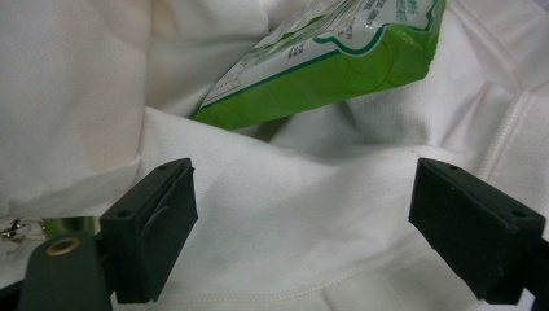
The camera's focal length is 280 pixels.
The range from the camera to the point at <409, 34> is 3.1in.
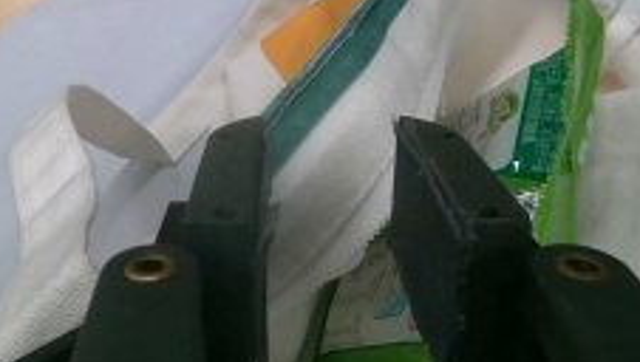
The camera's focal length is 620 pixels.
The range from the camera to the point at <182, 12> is 14.0in.
